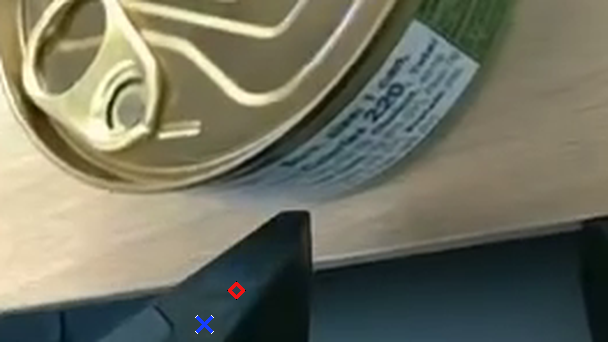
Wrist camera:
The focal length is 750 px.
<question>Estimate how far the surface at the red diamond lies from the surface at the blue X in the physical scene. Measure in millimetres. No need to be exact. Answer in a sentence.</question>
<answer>The direct distance between the surface at the blue X and the surface at the red diamond works out to 8mm.</answer>
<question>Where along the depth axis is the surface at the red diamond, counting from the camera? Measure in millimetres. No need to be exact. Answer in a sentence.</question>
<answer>The range from the camera to the surface at the red diamond is 80mm.</answer>
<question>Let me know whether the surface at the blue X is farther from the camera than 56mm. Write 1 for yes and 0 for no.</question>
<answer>1</answer>
